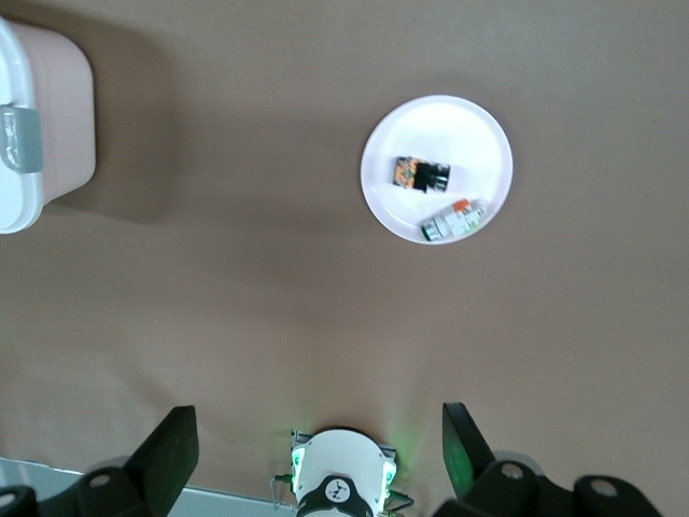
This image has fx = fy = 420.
[request] With respect to the gripper, is the white plate at pixel (436, 128) located on the left or on the right?
[reply] Right.
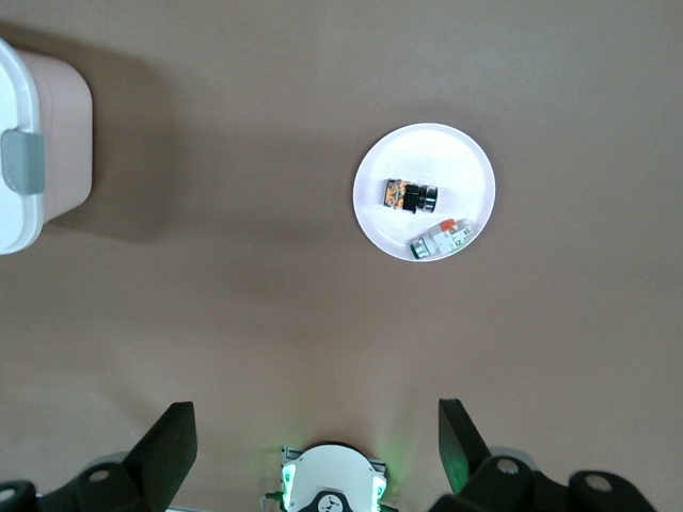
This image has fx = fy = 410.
[request] With respect to the gripper, is the white plate at pixel (425, 154) located on the left or on the right?
[reply] Right.
